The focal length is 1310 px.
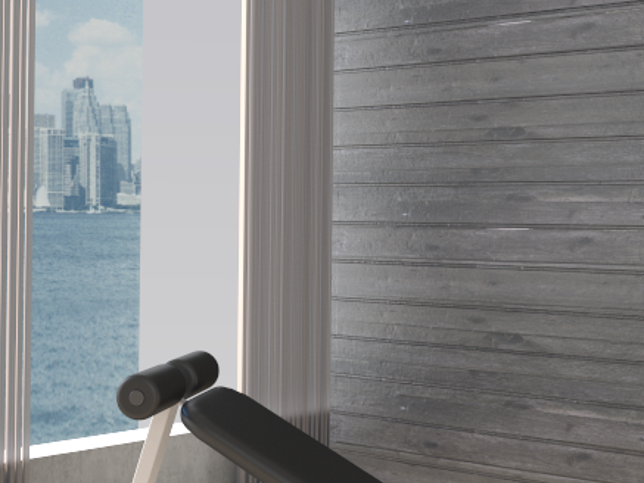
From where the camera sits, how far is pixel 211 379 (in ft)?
8.78

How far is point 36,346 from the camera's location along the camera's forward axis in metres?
32.9

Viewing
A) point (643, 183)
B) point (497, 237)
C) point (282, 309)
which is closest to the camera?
point (643, 183)

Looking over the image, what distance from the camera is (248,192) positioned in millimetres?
4719

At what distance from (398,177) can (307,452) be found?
1.80 metres

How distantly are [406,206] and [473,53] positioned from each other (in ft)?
1.76

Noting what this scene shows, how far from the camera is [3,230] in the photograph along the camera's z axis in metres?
3.93

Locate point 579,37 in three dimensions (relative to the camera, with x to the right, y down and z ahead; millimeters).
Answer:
(745, -590, 3759)

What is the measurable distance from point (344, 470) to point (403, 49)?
1.96 meters

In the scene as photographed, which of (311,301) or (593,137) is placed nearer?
(593,137)

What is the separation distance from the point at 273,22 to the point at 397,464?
1.70m

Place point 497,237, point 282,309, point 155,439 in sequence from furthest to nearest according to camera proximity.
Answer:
point 282,309 > point 497,237 > point 155,439

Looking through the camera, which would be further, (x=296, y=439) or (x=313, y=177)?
(x=313, y=177)

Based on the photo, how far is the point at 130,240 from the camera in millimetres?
33611

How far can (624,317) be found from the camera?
3.68m

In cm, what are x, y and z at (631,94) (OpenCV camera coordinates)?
(87, -41, 366)

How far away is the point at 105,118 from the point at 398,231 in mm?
29843

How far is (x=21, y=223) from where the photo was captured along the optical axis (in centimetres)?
397

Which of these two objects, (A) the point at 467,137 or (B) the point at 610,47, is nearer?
(B) the point at 610,47

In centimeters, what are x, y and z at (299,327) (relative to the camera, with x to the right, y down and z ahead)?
(-8, 33, 495)

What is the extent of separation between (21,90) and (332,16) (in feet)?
4.97

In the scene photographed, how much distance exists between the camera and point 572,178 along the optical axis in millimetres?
3781

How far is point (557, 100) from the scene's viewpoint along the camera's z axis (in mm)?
3809
